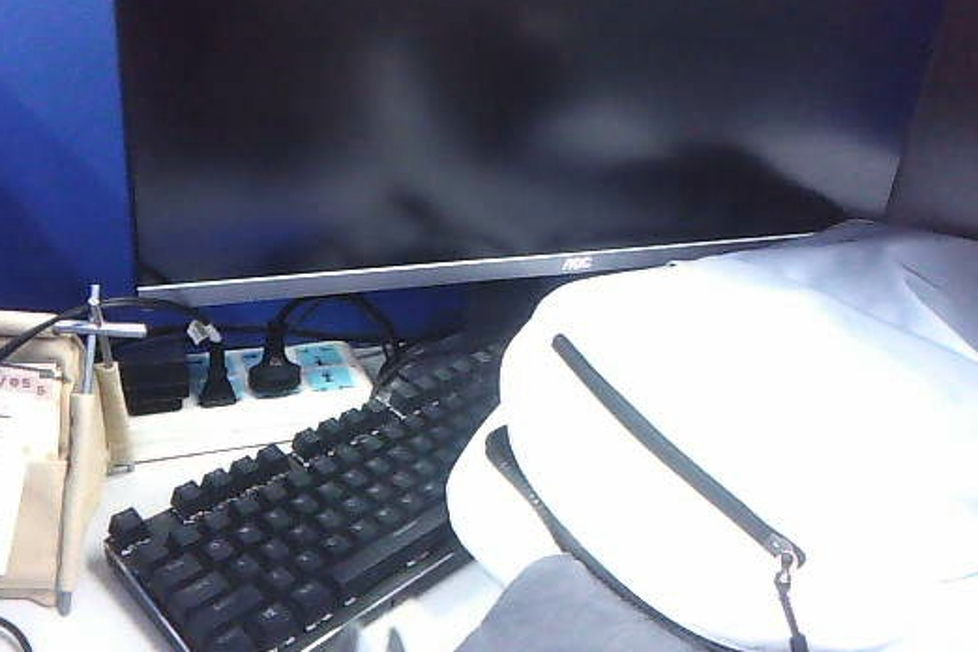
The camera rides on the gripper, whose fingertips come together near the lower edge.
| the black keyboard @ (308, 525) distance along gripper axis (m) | 0.31 |
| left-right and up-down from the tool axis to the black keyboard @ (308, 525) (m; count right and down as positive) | [-0.08, 0.29] |
